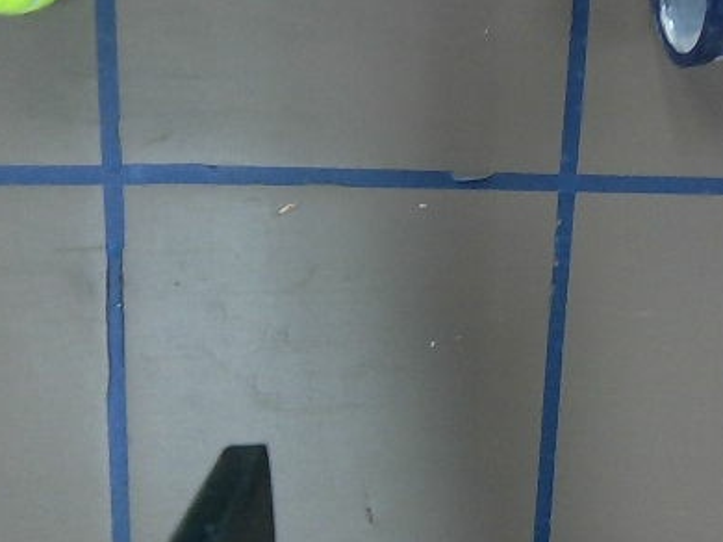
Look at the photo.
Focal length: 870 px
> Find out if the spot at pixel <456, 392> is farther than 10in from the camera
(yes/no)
yes
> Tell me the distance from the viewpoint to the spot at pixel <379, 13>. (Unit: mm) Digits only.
443
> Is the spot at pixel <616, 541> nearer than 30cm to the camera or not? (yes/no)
no
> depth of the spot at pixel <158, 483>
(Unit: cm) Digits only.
50.0
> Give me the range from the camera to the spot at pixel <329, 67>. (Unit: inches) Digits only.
17.7
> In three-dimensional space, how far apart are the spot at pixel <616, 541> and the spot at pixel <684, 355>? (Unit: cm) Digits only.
12.2
